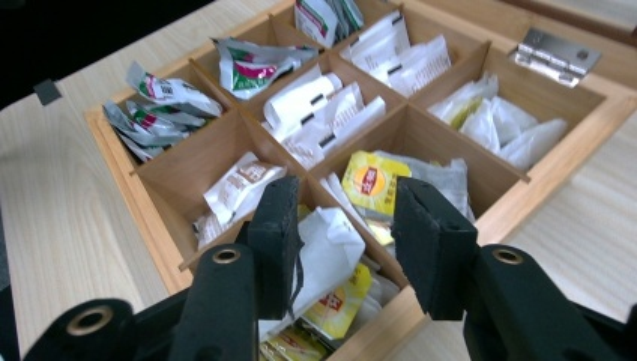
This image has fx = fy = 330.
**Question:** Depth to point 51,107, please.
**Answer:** 35.1 cm.

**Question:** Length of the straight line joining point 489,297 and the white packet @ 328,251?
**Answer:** 7.5 cm.

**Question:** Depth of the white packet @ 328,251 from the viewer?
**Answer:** 13.0 cm.

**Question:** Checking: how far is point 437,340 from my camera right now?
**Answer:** 17.8 cm.

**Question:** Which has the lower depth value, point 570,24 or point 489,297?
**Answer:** Point 489,297.

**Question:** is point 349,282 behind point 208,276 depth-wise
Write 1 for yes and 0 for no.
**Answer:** 1

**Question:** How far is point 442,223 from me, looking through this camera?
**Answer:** 7.0 cm.

